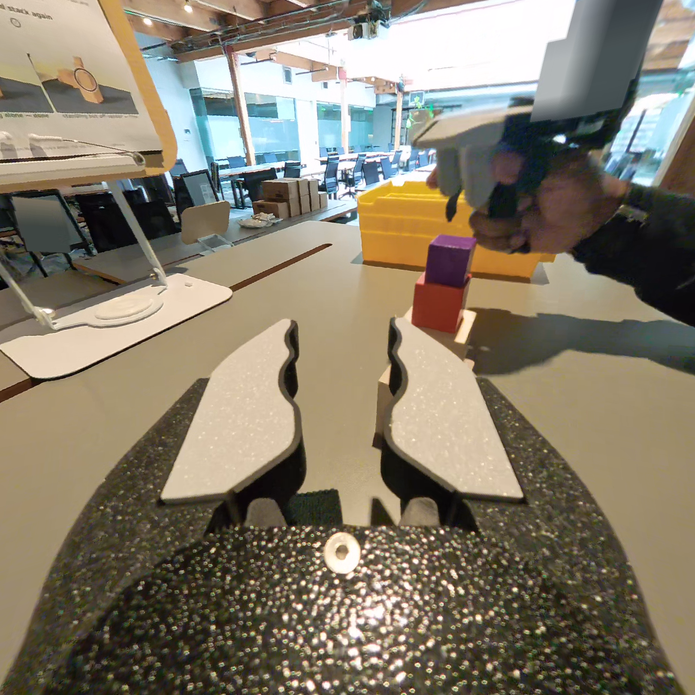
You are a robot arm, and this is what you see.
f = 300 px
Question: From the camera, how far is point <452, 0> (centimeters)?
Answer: 436.7

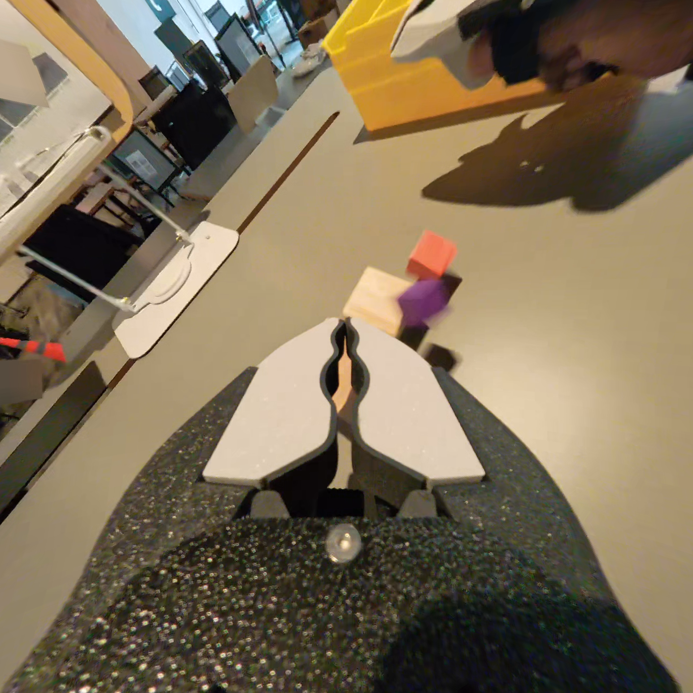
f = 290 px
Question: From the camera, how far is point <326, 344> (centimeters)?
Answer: 10.8

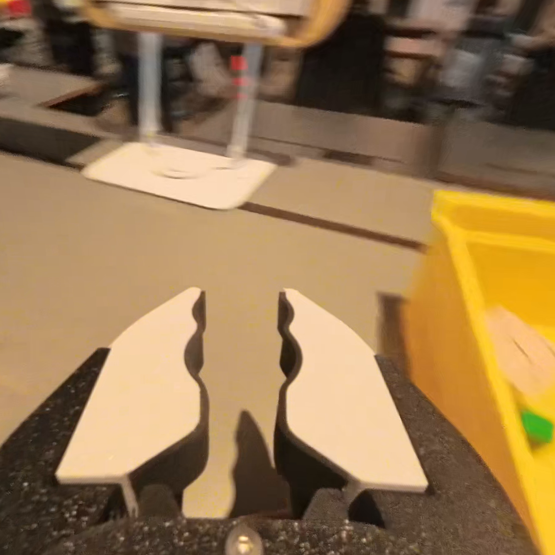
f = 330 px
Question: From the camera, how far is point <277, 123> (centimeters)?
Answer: 199.7

